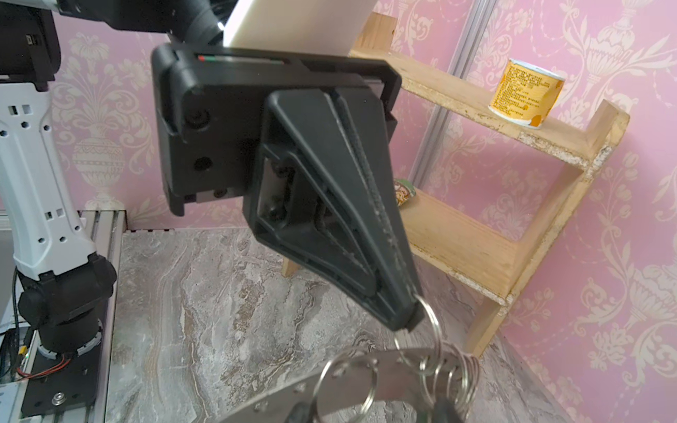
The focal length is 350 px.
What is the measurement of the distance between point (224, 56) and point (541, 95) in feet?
1.349

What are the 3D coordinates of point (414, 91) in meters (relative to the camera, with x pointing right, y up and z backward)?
(0.105, 0.152, -0.472)

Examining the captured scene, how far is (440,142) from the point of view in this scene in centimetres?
95.9

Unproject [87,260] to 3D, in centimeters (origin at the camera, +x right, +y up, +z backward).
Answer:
(-30.5, -5.7, -45.7)

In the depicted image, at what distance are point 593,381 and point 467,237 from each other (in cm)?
34.1

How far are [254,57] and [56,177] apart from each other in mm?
392

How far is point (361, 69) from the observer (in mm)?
158

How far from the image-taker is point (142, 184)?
2.527ft

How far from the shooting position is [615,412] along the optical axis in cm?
55.7

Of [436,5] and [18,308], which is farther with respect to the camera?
[436,5]

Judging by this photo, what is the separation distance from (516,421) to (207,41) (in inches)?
27.38

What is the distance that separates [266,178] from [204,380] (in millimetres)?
489

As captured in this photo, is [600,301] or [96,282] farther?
[600,301]

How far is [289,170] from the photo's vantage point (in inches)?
5.22

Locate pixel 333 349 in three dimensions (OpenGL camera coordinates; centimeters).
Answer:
(-0.6, -23.0, -61.7)

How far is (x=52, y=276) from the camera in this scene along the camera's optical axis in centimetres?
42.8

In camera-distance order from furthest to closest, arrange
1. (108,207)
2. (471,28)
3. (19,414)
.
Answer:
(471,28) > (108,207) > (19,414)

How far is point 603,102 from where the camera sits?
0.489 m

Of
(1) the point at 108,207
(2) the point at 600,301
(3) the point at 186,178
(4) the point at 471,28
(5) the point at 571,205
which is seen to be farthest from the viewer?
(4) the point at 471,28

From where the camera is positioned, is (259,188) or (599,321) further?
(599,321)

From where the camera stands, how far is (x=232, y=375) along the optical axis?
0.540 m

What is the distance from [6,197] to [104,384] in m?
0.253

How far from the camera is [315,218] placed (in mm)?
153
